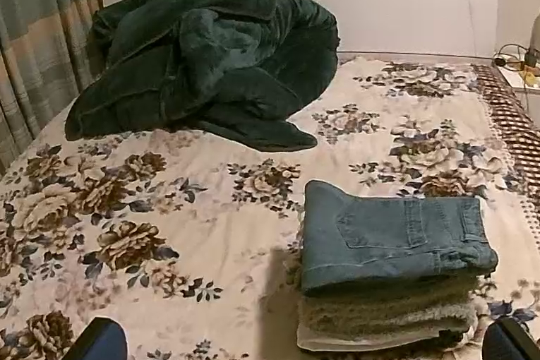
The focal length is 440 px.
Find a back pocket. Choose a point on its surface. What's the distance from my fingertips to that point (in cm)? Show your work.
Where the fingertips would meet: pixel (310, 314), depth: about 13.1 cm
Back pocket: pixel (370, 222), depth: about 72.1 cm
Ahead = object depth - fingertip depth = 72.1 - 13.1 = 59.0 cm
Right of the fingertips: about 9.8 cm
Down from the fingertips: about 0.2 cm
Distance = sqrt(ahead^2 + right^2 + down^2) = sqrt(59.0^2 + 9.8^2 + 0.2^2) = 59.8 cm
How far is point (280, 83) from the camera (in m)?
1.409
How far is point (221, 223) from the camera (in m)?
1.030
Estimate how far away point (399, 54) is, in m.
1.924
